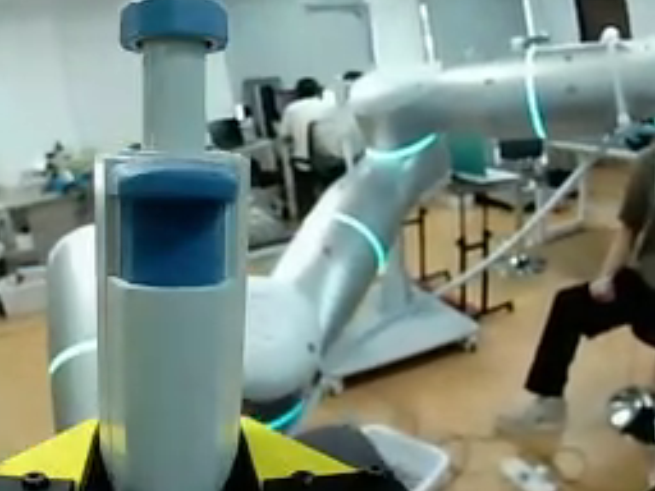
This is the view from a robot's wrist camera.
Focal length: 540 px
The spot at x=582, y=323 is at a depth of 5.7 feet.
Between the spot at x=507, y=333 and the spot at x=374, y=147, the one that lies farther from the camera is the spot at x=507, y=333.
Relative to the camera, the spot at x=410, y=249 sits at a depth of 12.8 feet.
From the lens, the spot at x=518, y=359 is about 7.9 feet away.
